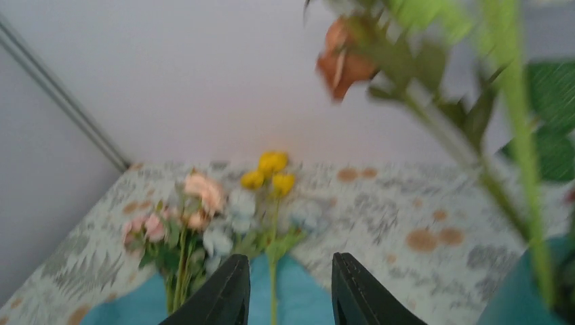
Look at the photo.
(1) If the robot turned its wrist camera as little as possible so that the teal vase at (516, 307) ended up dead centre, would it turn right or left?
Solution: Right
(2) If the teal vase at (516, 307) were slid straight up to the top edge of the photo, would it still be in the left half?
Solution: No
